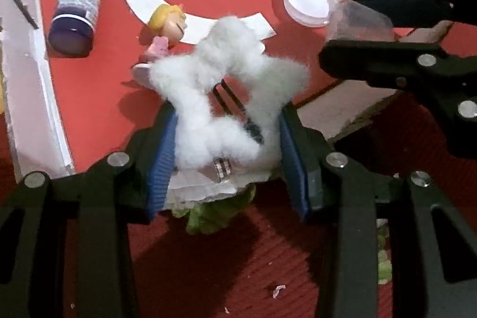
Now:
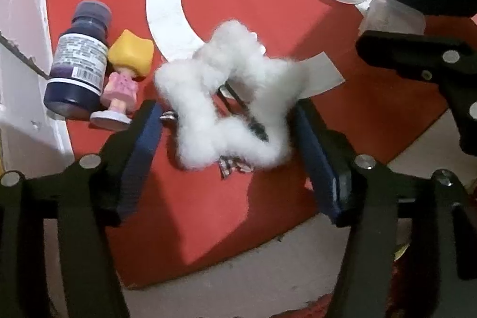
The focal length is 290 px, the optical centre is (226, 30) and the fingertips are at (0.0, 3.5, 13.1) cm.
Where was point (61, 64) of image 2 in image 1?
[66, 4]
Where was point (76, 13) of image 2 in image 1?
out of view
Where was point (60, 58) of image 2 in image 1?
[64, 0]
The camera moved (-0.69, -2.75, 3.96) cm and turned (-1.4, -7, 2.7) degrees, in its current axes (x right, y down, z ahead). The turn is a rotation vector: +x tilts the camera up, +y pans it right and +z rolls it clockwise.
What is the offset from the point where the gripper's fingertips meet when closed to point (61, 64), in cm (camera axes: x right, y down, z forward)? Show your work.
Same point in image 1: (66, 4)
Lens distortion: too large to triangulate
Estimated depth ≈ 11.2 cm
Right of the camera ≈ -7.3 cm
Down from the camera ≈ 1.5 cm
From the fingertips = (right, down, depth) - fingertips = (-7.3, 1.5, 11.2) - (0.0, 3.5, 13.1) = (-7.3, -2.0, -1.9) cm
Would closing now pinch that exact spot? no
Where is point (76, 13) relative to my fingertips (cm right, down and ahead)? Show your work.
Same point in image 1: out of view, so can't triangulate
Estimated depth ≈ 13.4 cm
Right of the camera ≈ -7.7 cm
Down from the camera ≈ -0.9 cm
From the fingertips = (right, down, depth) - fingertips = (-7.7, -0.9, 13.4) - (0.0, 3.5, 13.1) = (-7.7, -4.4, 0.3) cm
Would closing now pinch that exact spot? no
